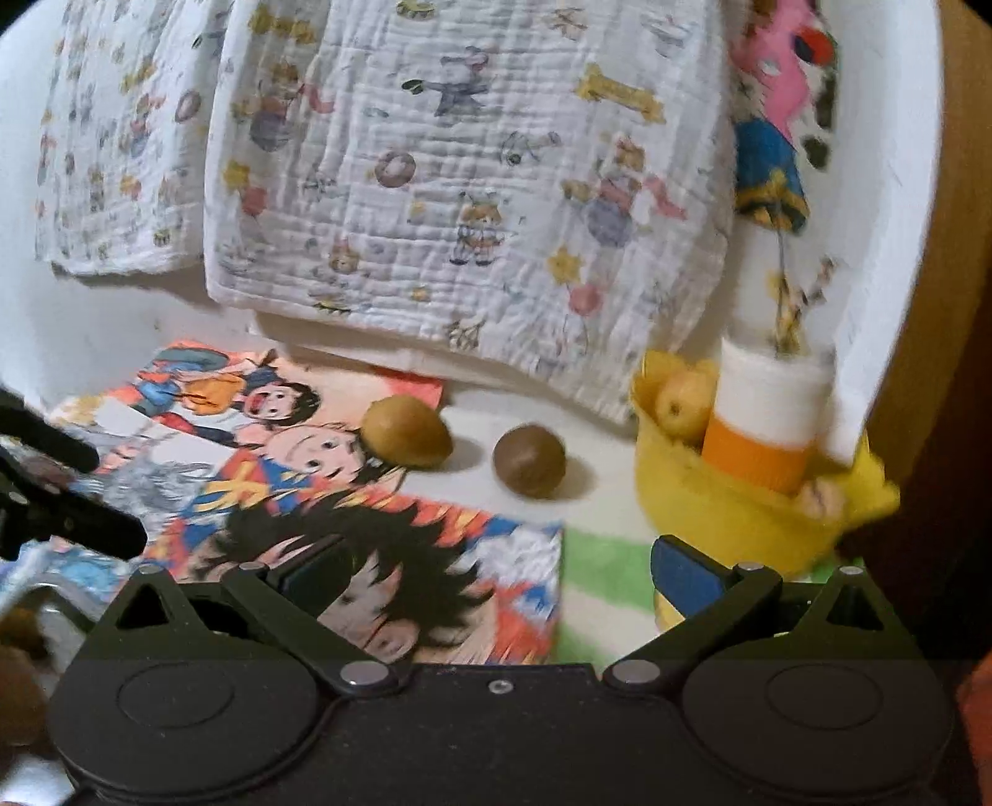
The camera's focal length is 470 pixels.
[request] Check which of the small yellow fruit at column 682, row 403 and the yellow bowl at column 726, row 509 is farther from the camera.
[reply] small yellow fruit
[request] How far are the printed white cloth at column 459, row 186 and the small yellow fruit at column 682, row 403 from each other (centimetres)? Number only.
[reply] 24
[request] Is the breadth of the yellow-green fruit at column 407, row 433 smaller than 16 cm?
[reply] Yes.
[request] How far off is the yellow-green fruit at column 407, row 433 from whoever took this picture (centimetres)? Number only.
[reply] 34
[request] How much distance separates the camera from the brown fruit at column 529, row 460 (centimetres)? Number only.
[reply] 34
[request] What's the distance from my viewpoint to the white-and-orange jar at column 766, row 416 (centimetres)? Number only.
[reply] 25
